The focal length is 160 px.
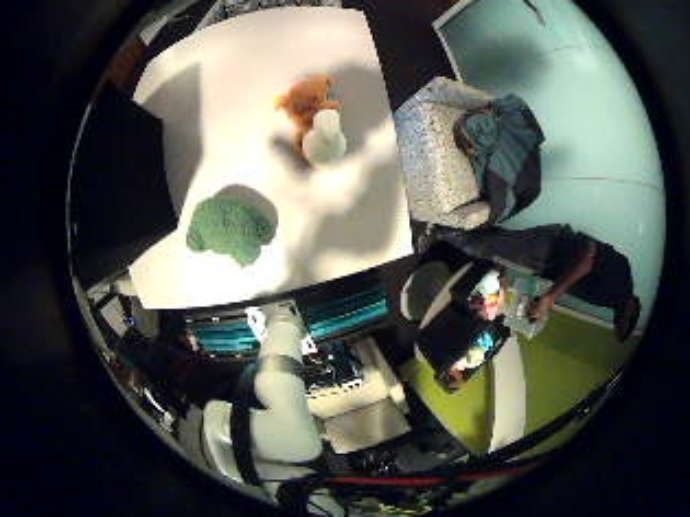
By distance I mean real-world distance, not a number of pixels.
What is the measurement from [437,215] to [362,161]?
724 mm

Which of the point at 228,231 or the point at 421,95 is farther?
the point at 421,95

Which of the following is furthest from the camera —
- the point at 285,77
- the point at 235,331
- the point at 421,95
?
the point at 421,95

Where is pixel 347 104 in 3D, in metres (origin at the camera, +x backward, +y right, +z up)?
(-0.252, -0.005, 0.322)

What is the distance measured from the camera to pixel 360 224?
1.131 feet

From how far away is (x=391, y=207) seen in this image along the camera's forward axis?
348 mm

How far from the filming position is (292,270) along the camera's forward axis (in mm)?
342

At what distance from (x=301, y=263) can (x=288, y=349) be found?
181 mm

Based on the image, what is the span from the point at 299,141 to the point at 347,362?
0.704m

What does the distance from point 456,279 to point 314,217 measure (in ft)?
3.150

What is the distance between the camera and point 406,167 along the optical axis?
36.12 inches

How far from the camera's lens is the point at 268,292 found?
0.345 m

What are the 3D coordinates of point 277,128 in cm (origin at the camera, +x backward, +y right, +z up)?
(-24.4, -14.2, 24.1)

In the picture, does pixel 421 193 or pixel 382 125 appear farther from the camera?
pixel 421 193

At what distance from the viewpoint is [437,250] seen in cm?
139.7

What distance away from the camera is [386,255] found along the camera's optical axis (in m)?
0.384

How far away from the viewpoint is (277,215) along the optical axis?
0.987ft

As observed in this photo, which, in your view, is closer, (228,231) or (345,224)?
(228,231)

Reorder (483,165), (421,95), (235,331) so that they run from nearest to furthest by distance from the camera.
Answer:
(235,331) → (421,95) → (483,165)

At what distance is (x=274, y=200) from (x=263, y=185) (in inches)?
1.44

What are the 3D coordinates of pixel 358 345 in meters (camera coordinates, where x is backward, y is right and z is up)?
(-1.295, 0.091, -0.706)

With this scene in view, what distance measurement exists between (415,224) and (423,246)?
22.9 centimetres

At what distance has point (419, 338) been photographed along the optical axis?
0.899 meters
